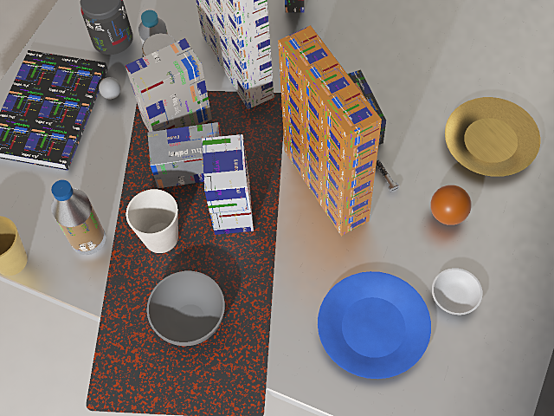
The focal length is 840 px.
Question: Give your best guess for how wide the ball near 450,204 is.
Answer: roughly 0.2 ft

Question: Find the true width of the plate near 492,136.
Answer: roughly 0.5 ft

